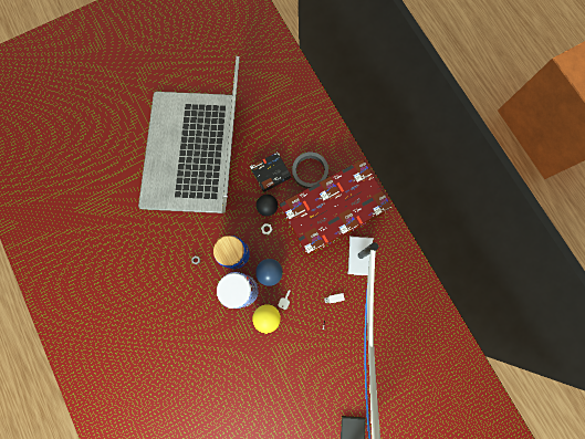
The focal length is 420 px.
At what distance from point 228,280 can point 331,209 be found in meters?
0.298

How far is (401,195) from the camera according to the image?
1.709 metres

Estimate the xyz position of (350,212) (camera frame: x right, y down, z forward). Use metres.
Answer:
(0.141, -0.016, 1.030)

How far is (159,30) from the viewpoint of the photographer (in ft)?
3.978

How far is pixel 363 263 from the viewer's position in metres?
1.067

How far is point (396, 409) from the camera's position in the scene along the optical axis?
102.1 centimetres

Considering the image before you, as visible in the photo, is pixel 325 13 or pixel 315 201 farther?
pixel 325 13

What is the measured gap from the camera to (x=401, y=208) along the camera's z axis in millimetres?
1796

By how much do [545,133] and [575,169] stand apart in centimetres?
33.5

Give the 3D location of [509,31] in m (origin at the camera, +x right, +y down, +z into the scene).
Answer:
(1.129, -0.979, 2.129)

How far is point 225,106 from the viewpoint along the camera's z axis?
3.781 ft

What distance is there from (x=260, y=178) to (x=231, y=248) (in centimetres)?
20.9

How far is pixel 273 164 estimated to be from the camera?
110.4 centimetres

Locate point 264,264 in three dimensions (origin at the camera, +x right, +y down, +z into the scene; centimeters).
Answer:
(-6.7, 10.9, 102.8)

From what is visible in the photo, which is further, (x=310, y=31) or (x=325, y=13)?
(x=310, y=31)

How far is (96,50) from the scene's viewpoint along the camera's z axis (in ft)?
3.959

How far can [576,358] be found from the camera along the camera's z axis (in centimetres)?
107.9

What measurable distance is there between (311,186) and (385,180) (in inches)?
31.82

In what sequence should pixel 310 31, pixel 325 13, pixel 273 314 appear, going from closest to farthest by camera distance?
1. pixel 273 314
2. pixel 325 13
3. pixel 310 31

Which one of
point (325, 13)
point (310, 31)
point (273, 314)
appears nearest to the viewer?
point (273, 314)

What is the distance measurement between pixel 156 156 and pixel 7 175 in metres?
0.402

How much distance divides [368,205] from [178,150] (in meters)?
0.524
